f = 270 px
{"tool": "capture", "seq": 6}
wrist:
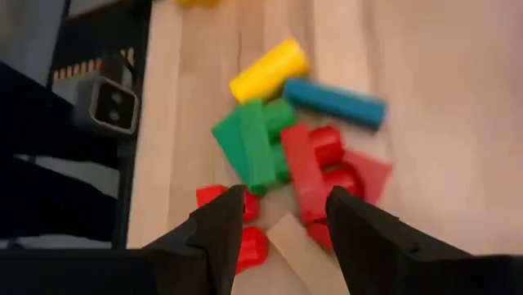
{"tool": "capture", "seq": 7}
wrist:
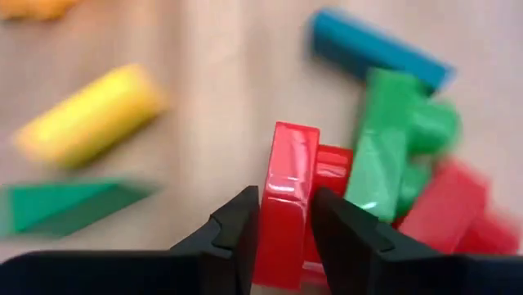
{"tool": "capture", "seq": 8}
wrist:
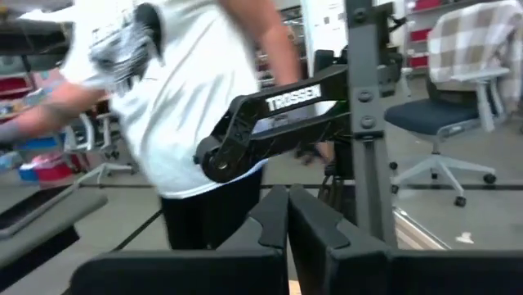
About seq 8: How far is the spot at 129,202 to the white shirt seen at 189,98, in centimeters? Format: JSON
{"answer_cm": 207.3}
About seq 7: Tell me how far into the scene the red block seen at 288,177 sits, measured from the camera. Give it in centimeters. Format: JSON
{"answer_cm": 9.7}
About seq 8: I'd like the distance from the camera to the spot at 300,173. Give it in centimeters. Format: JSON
{"answer_cm": 211.6}
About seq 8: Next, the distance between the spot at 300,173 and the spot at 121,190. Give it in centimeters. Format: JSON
{"answer_cm": 170.2}
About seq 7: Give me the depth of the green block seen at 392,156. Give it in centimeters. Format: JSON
{"answer_cm": 10.2}
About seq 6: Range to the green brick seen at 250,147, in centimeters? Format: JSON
{"answer_cm": 18.3}
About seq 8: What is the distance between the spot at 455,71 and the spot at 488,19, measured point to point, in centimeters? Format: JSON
{"answer_cm": 25.2}
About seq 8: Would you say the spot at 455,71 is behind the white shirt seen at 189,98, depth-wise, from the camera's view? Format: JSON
{"answer": true}
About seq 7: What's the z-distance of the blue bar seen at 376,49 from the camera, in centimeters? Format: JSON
{"answer_cm": 11.7}
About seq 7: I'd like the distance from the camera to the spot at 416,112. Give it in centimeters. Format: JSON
{"answer_cm": 10.8}
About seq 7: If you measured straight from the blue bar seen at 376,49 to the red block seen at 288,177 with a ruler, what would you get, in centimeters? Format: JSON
{"answer_cm": 7.1}
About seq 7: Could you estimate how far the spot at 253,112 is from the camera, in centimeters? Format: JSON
{"answer_cm": 12.5}
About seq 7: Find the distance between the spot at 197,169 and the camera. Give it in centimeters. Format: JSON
{"answer_cm": 11.9}
